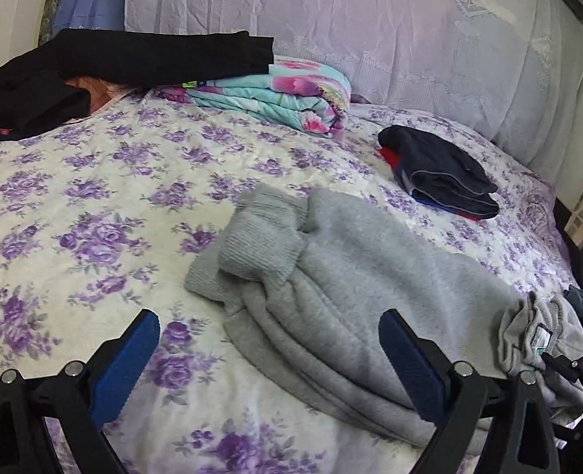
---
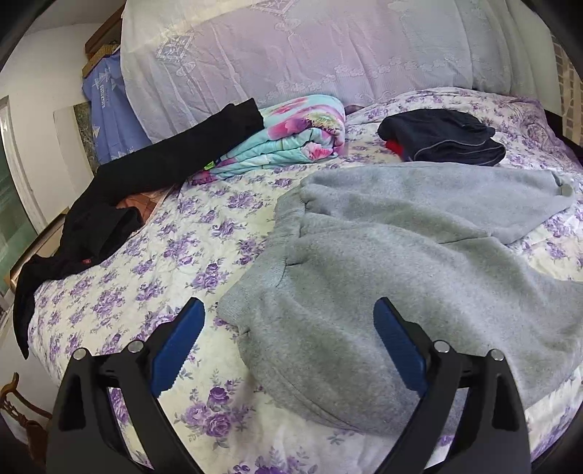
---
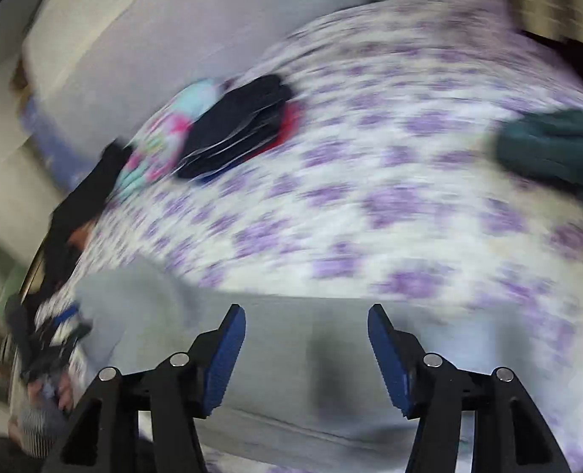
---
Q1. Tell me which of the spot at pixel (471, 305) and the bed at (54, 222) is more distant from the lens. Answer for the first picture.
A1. the spot at pixel (471, 305)

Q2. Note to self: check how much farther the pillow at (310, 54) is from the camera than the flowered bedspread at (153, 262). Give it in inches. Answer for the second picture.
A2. approx. 11.8 in

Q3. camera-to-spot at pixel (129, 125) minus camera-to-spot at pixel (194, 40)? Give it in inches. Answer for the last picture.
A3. approx. 11.3 in

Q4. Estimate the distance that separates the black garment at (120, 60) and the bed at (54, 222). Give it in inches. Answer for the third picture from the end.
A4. approx. 18.1 in

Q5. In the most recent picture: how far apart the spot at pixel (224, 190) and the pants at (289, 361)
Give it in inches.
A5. approx. 12.9 in

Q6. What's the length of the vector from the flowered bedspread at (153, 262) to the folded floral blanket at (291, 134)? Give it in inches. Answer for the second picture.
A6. approx. 15.9 in

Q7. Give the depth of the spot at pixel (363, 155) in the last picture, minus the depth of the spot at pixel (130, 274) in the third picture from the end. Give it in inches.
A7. 6.3 in

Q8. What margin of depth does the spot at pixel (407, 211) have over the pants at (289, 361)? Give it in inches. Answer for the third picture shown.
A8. approx. 1.8 in

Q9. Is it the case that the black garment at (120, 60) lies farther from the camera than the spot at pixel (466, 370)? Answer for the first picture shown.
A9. yes

